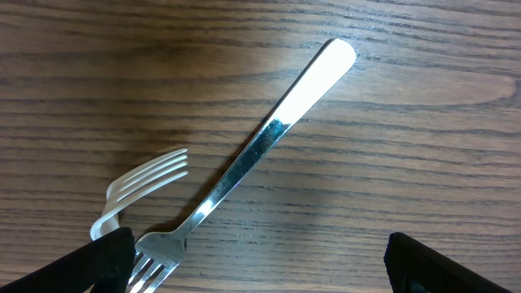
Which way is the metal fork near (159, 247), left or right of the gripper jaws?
left

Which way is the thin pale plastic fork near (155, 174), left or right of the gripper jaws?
left

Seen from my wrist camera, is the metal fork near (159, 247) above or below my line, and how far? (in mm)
down by 36 millimeters

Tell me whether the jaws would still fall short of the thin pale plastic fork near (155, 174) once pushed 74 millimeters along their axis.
no

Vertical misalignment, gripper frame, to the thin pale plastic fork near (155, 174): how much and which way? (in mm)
up by 5 millimeters

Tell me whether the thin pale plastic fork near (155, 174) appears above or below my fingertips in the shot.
above

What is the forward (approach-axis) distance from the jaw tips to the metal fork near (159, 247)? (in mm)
31 millimeters

